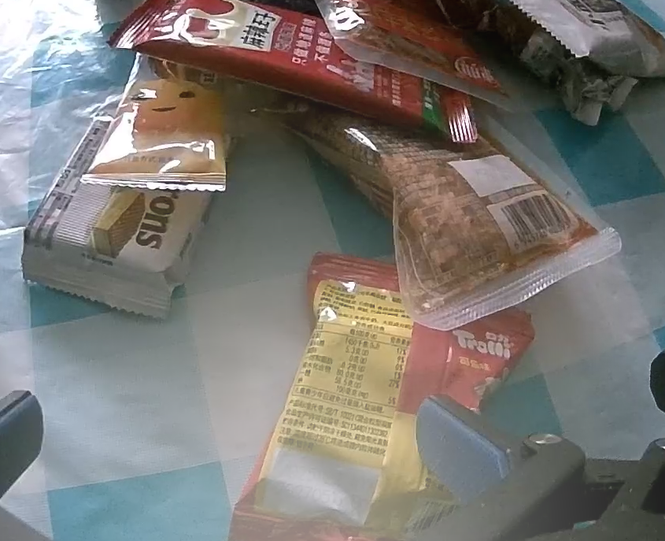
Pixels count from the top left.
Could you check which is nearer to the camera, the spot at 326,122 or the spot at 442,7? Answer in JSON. {"value": "spot at 326,122"}
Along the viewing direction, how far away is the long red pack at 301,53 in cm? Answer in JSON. {"value_cm": 20.4}
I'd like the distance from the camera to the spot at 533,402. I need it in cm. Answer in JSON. {"value_cm": 18.4}
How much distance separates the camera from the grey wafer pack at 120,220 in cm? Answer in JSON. {"value_cm": 18.0}
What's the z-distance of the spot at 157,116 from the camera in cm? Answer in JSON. {"value_cm": 19.3}
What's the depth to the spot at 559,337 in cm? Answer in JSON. {"value_cm": 19.6}
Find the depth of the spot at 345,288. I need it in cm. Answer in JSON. {"value_cm": 18.0}
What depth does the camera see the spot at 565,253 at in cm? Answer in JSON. {"value_cm": 18.4}
